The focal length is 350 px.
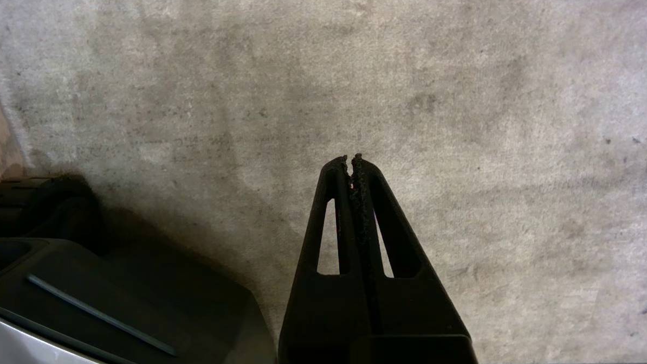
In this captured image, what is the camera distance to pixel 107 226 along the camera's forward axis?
0.463 metres

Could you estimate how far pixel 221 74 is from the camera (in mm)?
394

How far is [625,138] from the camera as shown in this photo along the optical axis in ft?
1.422

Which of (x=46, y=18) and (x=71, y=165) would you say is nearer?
(x=46, y=18)

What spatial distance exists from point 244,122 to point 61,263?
0.228 m

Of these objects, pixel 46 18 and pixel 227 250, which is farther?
pixel 227 250

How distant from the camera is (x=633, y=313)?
20.99 inches

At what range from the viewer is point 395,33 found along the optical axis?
380mm

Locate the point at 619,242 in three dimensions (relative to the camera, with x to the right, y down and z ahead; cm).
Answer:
(40.5, 8.3, 48.8)

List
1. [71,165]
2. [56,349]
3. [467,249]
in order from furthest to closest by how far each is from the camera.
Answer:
[467,249] > [71,165] > [56,349]

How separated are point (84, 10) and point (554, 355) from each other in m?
0.790

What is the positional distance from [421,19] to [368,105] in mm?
104

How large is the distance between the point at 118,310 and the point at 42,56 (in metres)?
0.304

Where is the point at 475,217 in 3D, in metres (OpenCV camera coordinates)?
(0.200, 0.046, 0.468)

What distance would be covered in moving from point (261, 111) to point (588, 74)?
1.229 ft

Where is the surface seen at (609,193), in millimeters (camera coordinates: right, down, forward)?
(371, 15, 461)

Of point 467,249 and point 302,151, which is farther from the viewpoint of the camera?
point 467,249

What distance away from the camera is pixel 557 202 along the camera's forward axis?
463mm

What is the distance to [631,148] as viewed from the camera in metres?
0.439

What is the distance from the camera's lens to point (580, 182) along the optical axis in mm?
454

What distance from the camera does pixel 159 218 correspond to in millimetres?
460

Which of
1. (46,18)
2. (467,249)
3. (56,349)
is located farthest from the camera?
(467,249)

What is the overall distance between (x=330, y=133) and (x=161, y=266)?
24.4 centimetres
